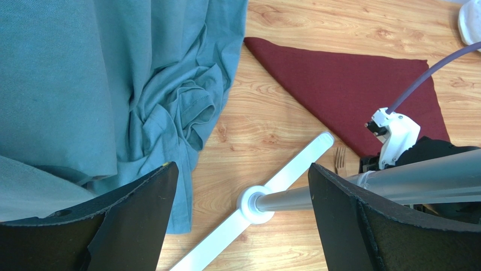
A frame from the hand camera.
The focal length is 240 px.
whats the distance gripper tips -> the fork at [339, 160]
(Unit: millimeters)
365
